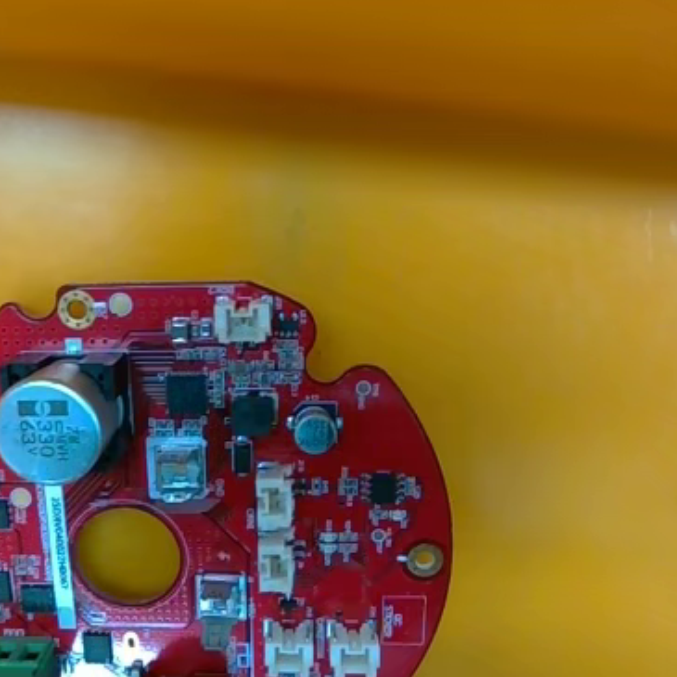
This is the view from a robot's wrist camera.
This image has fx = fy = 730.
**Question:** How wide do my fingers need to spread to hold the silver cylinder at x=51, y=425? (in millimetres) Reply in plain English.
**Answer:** Measured across, the silver cylinder at x=51, y=425 comes to 16mm.

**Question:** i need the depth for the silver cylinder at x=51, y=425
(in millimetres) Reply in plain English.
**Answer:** The depth of the silver cylinder at x=51, y=425 is 101mm.

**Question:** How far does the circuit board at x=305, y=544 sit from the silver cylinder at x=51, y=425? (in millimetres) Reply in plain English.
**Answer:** The silver cylinder at x=51, y=425 and the circuit board at x=305, y=544 sit about 46mm from each other.

